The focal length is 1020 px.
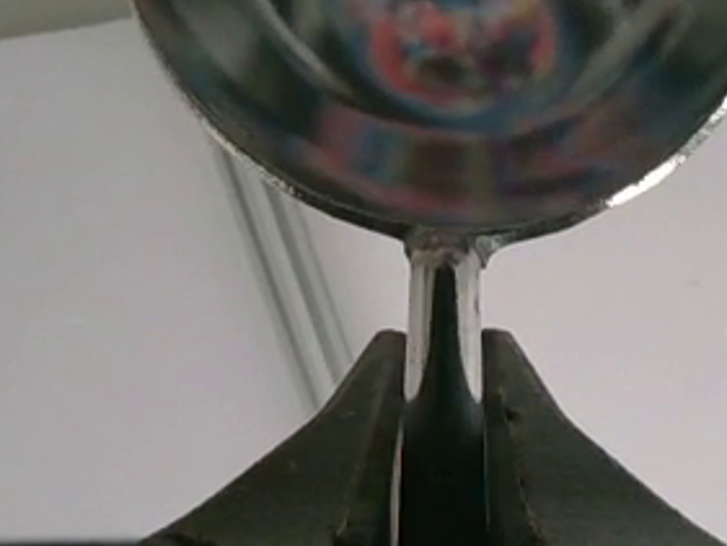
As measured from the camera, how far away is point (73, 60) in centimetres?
61.3

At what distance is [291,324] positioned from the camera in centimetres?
68.0

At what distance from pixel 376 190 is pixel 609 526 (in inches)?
1.70

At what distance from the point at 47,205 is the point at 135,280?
0.221 feet

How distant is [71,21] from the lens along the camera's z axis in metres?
0.537

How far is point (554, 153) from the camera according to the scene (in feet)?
0.350

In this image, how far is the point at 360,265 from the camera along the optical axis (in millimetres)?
660

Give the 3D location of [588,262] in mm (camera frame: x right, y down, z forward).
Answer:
(119, -5, 525)

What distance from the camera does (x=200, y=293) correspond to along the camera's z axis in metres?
0.651

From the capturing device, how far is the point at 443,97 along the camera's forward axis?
10.5 centimetres

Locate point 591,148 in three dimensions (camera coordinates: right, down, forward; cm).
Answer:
(2.4, -1.3, 10.6)

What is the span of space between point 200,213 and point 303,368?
0.123 metres

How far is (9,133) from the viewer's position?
0.584 metres

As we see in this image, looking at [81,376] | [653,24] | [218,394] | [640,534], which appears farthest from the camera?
[218,394]

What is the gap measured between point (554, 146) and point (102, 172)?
54.3 cm

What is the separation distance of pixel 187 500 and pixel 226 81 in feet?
1.808

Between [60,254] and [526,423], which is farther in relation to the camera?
[60,254]

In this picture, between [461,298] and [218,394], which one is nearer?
[461,298]

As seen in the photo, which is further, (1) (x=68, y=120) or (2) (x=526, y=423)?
(1) (x=68, y=120)

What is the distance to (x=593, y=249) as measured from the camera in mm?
520

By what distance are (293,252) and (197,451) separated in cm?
14.1

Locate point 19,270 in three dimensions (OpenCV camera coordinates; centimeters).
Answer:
(-18.8, -0.2, 58.1)

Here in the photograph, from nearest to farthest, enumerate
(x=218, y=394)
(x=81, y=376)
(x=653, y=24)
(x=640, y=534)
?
(x=640, y=534)
(x=653, y=24)
(x=81, y=376)
(x=218, y=394)
